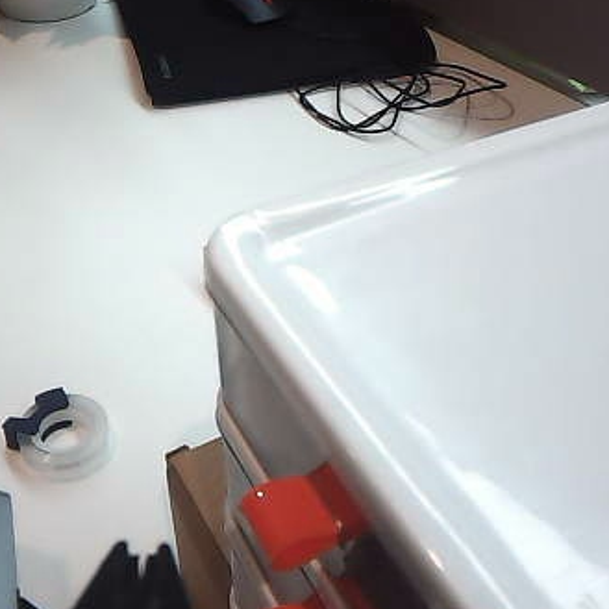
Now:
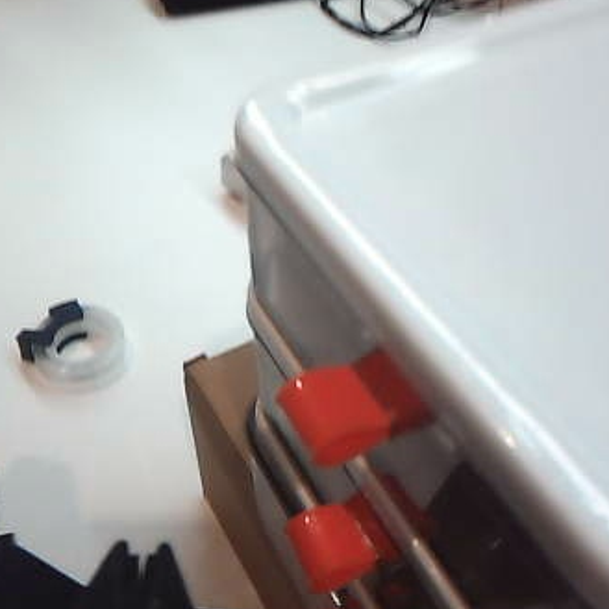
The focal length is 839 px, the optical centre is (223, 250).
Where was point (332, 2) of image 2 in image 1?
[309, 97]
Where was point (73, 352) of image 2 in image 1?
[57, 440]
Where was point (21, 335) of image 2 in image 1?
[7, 424]
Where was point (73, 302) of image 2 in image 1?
[58, 391]
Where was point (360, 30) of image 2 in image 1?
[336, 124]
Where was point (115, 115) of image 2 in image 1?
[102, 204]
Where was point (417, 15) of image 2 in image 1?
[389, 112]
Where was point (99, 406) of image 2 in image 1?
[82, 494]
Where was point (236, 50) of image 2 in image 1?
[218, 142]
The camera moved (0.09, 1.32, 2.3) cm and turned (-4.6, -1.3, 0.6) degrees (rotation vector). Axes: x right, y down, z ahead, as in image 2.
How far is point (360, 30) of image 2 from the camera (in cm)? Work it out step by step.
Same point in image 1: (336, 124)
Lens distortion: small
Without the rotation = (336, 124) rotated by (4.6, 1.3, -0.6) degrees = (356, 52)
Disparity in y = 52 − 30 = 22 px
Pixels from centre = 52 − 250 = -198 px
Depth = (focal length × move down − pixels from centre × move ahead) ÷ disparity = (839 × 1.32 − (-198) × 2.3) ÷ 22 = (1107.48 − (-455.4)) ÷ 22 = 1562.88 ÷ 22 = 71.0 cm
